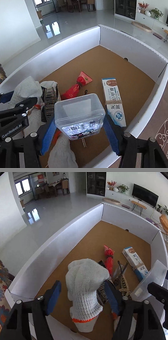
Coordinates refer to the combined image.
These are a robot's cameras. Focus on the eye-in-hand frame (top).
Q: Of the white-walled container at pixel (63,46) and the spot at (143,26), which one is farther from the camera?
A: The spot at (143,26).
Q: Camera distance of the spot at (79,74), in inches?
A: Approximately 11.2 in.
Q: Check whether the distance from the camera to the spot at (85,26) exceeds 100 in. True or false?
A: False.
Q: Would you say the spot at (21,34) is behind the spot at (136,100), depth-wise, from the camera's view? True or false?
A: True.
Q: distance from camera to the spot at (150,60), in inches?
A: Approximately 8.9 in.
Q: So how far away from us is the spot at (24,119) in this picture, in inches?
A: Approximately 3.6 in.
